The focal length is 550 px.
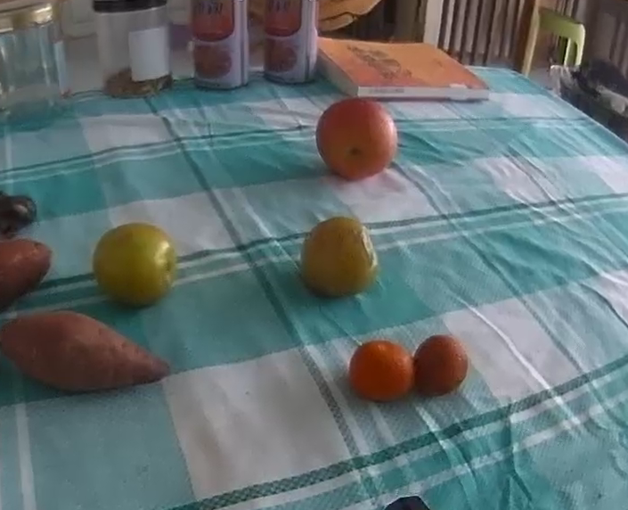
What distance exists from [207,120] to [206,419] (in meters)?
0.35

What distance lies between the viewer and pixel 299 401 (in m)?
0.27

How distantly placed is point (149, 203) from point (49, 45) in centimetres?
24.3

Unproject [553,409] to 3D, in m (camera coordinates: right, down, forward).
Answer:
(0.147, 0.082, 0.296)

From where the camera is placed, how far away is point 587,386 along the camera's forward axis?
12.43 inches

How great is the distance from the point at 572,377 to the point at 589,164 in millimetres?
367

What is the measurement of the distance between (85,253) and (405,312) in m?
0.21

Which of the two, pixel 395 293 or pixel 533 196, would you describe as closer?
pixel 395 293

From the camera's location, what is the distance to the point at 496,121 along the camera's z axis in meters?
0.64

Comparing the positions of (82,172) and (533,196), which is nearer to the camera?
(82,172)

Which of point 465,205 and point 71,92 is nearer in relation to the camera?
point 465,205

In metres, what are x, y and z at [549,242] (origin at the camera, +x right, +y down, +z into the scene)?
(0.201, -0.016, 0.437)

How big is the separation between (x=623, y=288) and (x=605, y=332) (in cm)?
7.2

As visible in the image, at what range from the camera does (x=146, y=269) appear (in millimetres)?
298

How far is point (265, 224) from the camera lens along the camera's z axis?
0.40 meters

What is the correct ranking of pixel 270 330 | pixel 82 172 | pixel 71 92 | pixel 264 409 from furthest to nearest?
pixel 71 92 > pixel 82 172 > pixel 270 330 > pixel 264 409

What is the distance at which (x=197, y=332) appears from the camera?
0.991 feet

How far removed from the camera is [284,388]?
0.28 meters

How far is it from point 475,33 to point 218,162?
2060 mm

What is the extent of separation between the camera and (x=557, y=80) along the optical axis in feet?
3.18

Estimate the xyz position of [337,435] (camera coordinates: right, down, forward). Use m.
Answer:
(0.014, 0.086, 0.259)

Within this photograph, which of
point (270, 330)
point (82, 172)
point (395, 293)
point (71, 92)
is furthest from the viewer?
point (71, 92)

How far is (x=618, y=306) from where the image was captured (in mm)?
387
